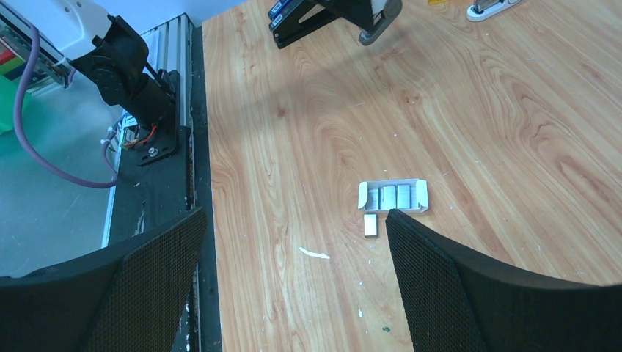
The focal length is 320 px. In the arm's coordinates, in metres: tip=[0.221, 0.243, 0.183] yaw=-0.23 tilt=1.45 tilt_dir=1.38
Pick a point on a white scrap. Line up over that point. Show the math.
White scrap: at (323, 256)
Where the gripper would land: (354, 294)
Offset right in the picture ≈ -0.029 m
Offset up in the picture ≈ 0.039 m
Picture right, in the arm's axes = (cos(yaw), sin(yaw)) = (cos(-0.23), sin(-0.23)) = (0.974, -0.228)
Picture up, in the arm's axes = (-sin(yaw), cos(yaw)) = (0.228, 0.974)
Move = offset right * picture right + offset up * picture up = -0.029 * (0.974, -0.228) + 0.039 * (0.228, 0.974) = (-0.019, 0.045) m
Target = tip + move = (0.221, 0.243) + (-0.019, 0.045) = (0.202, 0.288) m
Length of the move = sqrt((-0.019)^2 + 0.045^2) = 0.049 m
Lined up before the move (within 0.02 m)? 0.049 >= 0.02, so no
